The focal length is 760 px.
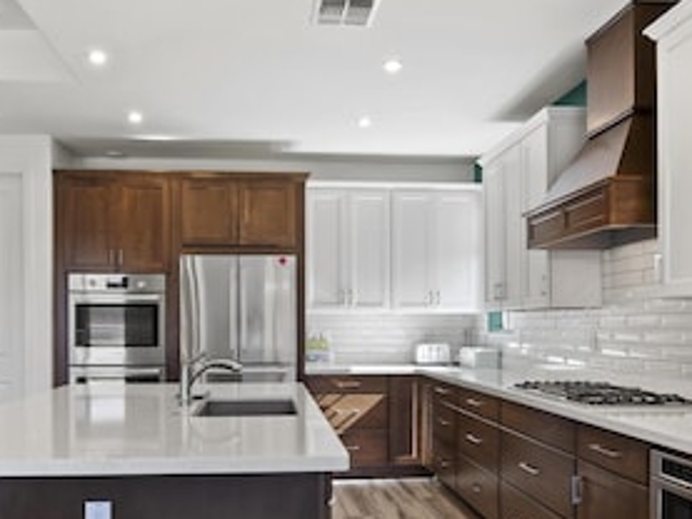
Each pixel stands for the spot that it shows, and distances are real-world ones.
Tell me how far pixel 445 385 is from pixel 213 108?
2.44 m

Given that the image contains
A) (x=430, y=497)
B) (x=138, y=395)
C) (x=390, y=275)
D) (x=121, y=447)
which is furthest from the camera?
(x=390, y=275)

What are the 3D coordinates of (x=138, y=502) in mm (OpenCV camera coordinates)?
(-584, 686, 2059)

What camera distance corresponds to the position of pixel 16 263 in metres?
5.57

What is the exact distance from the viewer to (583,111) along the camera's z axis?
169 inches

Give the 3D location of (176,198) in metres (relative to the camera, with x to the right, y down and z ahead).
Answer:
(-1.26, -0.43, 5.68)

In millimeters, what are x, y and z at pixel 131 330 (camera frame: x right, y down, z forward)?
(-1586, 535, 5528)

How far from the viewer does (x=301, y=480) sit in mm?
2115

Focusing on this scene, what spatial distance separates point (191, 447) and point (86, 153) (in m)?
4.76

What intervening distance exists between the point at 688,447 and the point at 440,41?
7.88ft

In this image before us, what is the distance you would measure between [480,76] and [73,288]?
319 centimetres

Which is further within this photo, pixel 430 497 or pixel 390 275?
pixel 390 275

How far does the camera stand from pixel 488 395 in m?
4.31

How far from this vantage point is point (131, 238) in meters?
5.62

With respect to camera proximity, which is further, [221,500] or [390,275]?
[390,275]

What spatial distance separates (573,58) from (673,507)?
2.59 m

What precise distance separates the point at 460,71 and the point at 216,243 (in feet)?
7.44

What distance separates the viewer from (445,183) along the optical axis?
659cm

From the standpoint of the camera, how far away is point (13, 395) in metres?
5.51

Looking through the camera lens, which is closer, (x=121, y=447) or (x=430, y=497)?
(x=121, y=447)

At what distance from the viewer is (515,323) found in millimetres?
5712

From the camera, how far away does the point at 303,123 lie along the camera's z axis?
17.9 ft

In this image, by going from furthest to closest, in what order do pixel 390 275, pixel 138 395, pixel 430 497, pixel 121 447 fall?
1. pixel 390 275
2. pixel 430 497
3. pixel 138 395
4. pixel 121 447
